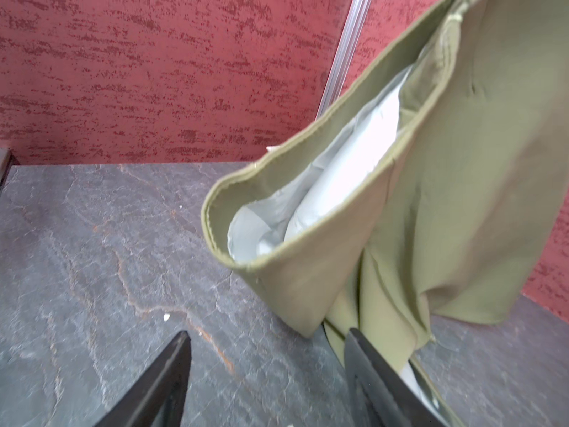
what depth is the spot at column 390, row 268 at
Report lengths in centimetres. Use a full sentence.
The spot at column 390, row 268 sits 28.2 centimetres from the camera.
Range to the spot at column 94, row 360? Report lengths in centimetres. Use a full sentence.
Along the camera's viewing axis, the spot at column 94, row 360 is 18.7 centimetres out.
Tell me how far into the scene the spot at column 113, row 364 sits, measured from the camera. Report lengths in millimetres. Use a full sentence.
From where the picture was taken, the spot at column 113, row 364 is about 189 millimetres away.
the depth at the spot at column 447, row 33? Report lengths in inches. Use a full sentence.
The spot at column 447, row 33 is at a depth of 4.5 inches.
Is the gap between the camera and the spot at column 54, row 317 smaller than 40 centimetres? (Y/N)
Y
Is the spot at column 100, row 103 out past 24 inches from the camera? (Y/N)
N
